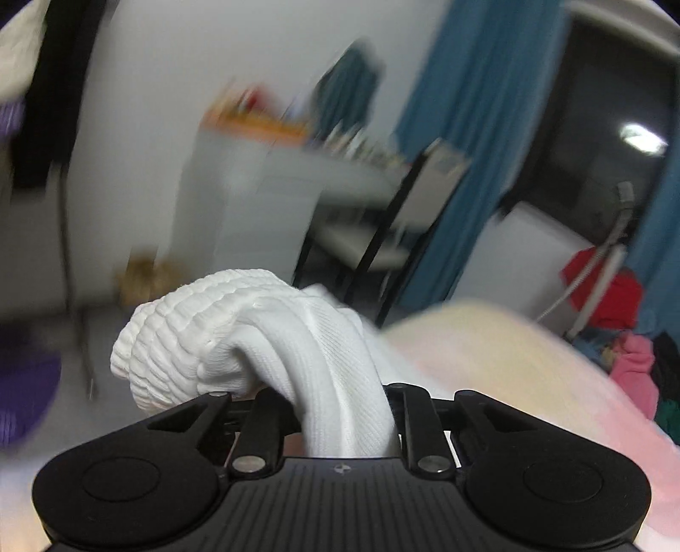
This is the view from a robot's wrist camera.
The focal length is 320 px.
The distance from the camera to pixel (146, 245) exceeds that to pixel (143, 75) by 41 cm.
The distance from the camera to the chair near (404, 221) exceeds that to pixel (343, 522) by 121 cm.
The distance between the camera and pixel (252, 66) comes out to 108 cm.
The scene depth at pixel (87, 373) is 85 cm.
Measured from the camera, pixel (152, 136) is 102 cm away.
The distance of pixel (87, 373) from the chair near (404, 221) is about 136 cm.
